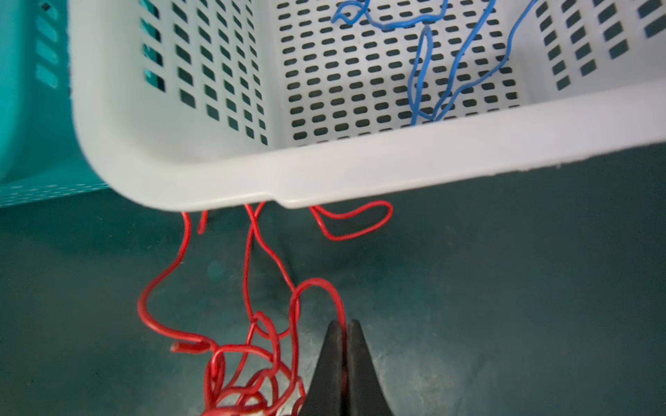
pixel (397, 98) depth (from camera) ... 17.4 cm.
pixel (182, 256) observed depth ... 17.2 cm.
camera depth of pixel (205, 112) ... 11.1 cm.
pixel (588, 268) observed depth ... 15.7 cm.
pixel (426, 260) observed depth ... 16.3 cm.
